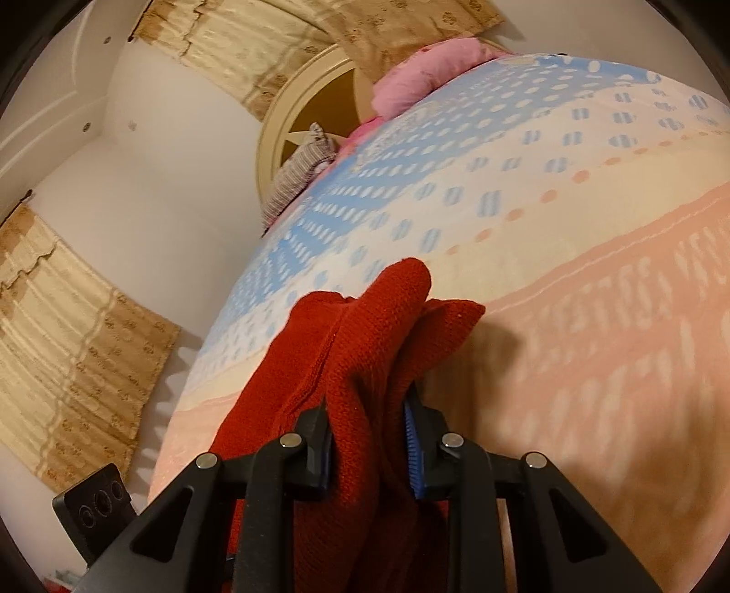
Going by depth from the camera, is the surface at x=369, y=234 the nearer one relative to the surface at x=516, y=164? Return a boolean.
false

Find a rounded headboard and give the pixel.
x=310, y=105

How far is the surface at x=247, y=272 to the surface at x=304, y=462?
about 118.8 cm

